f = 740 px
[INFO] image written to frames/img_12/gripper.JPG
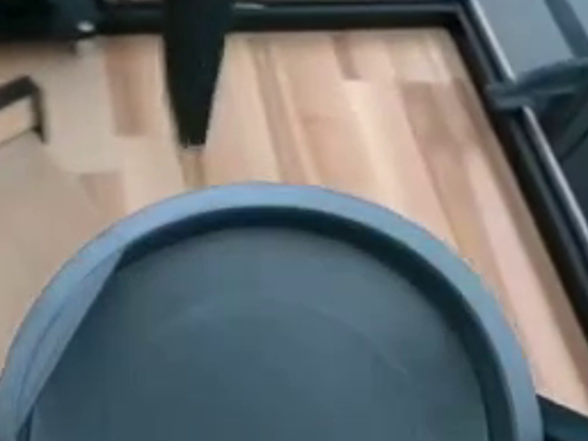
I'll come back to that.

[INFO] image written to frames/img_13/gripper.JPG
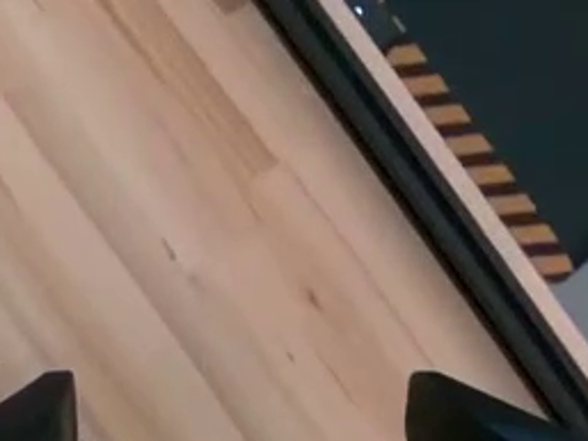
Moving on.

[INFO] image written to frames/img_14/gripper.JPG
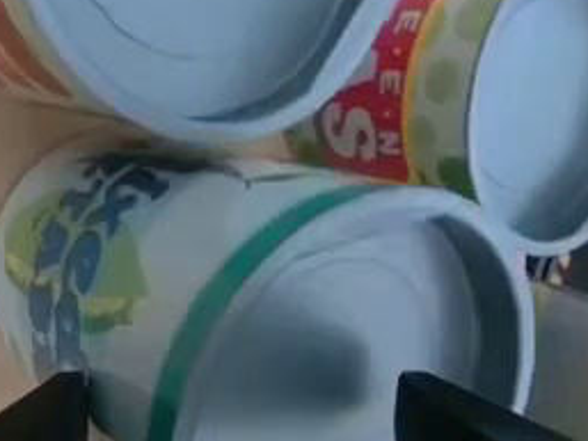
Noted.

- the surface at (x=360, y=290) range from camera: 4.3 inches
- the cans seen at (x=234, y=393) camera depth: 3.9 inches
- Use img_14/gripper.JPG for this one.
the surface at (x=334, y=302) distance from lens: 4.2 inches
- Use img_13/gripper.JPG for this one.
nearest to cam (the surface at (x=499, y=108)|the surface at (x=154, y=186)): the surface at (x=154, y=186)
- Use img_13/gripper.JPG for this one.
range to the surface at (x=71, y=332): 13.4 inches
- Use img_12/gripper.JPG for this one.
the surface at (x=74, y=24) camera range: 21.7 inches
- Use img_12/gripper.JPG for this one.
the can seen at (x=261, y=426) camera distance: 3.7 inches
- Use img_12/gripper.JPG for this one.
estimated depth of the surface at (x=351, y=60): 24.9 inches
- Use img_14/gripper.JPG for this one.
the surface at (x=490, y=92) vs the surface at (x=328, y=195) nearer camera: the surface at (x=328, y=195)
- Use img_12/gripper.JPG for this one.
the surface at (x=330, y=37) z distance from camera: 25.3 inches
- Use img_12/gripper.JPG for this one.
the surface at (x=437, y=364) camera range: 3.8 inches
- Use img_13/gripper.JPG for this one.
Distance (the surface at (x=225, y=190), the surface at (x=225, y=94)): 2.0 inches
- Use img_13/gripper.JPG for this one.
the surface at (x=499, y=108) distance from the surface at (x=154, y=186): 46.0 inches
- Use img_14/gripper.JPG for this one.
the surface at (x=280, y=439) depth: 4.1 inches
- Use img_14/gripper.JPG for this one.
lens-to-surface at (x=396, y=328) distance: 4.5 inches
